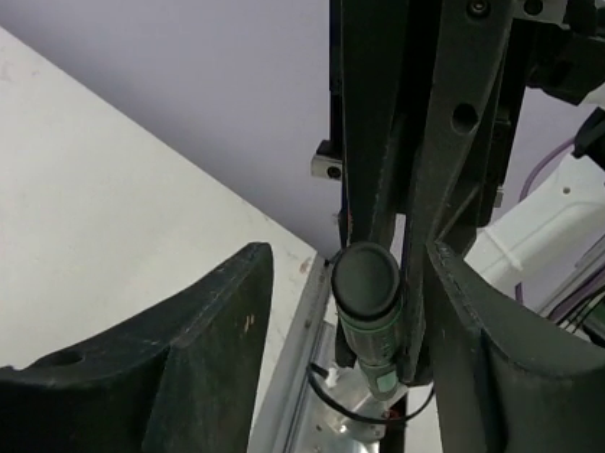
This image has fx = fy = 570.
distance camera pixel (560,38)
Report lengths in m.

0.252 meters from the camera.

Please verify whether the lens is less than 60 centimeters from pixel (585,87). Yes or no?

Yes.

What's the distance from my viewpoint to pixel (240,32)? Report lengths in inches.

Looks like 29.7 inches.

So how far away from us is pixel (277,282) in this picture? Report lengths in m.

About 0.708 meters.

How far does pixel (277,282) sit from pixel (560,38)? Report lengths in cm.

About 50.6 centimeters apart.

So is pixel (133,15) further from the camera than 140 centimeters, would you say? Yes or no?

No.

